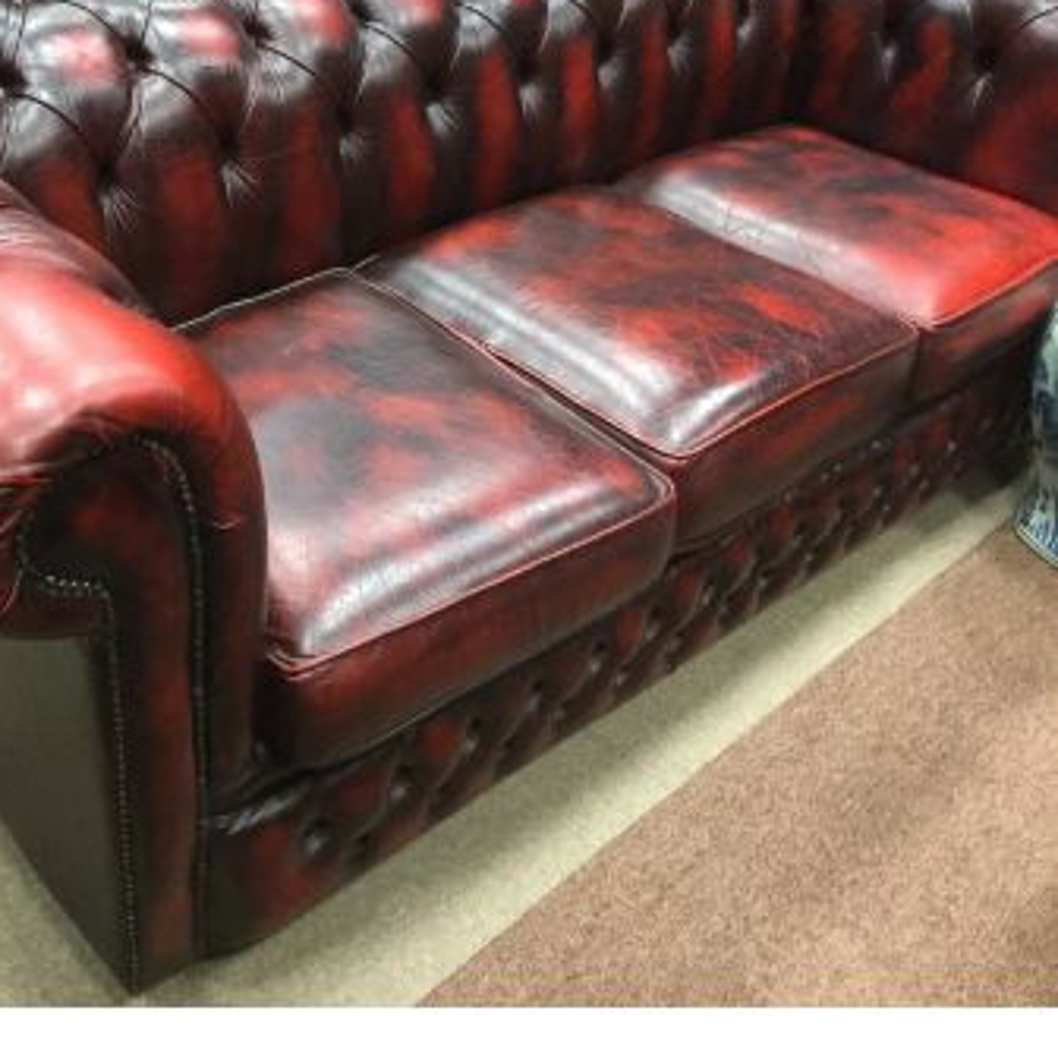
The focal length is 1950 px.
I'd like the distance from the camera to the sofa base panel at pixel (587, 665).
2.17 m
I need to know if the sofa seat cushion at pixel (662, 341) is closer than 3 m to the camera. (Y/N)
Y
From the viewpoint of this shot, is point (455, 876) under 1 m away? (Y/N)
N
What's the distance from my viewpoint to point (902, 105)?
2.76 m
